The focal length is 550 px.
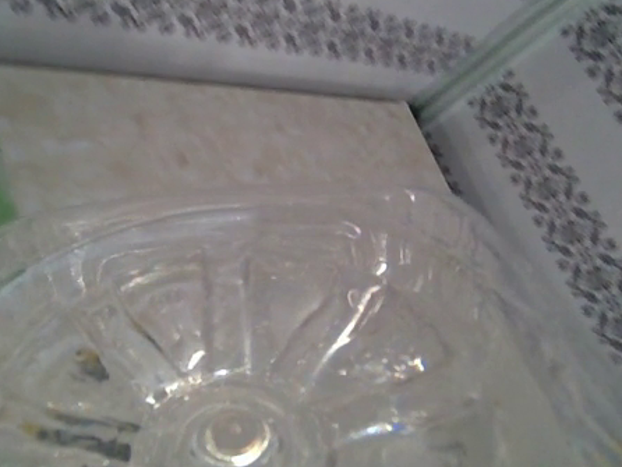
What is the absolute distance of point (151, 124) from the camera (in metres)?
0.448

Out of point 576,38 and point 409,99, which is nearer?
point 576,38

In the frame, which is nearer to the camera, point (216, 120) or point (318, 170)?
point (216, 120)

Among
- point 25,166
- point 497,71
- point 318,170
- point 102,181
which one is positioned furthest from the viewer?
point 497,71

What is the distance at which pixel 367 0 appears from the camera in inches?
21.05

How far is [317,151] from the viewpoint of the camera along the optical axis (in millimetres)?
569

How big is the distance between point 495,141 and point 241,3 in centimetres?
40.5

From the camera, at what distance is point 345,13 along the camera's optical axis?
539 millimetres

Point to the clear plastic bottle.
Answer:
(232, 441)

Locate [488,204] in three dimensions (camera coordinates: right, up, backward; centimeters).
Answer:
(23.1, 3.8, -74.7)

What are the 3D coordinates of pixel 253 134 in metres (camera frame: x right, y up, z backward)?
(-0.055, 0.094, -0.520)

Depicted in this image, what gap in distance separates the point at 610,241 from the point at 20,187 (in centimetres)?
60.9

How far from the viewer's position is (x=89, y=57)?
17.35 inches

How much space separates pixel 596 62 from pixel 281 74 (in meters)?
0.353

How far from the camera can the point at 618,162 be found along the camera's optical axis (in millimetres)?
639

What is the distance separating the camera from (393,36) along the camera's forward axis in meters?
0.613

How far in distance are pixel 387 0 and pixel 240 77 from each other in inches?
6.32

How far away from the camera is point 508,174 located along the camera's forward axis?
72.7 centimetres
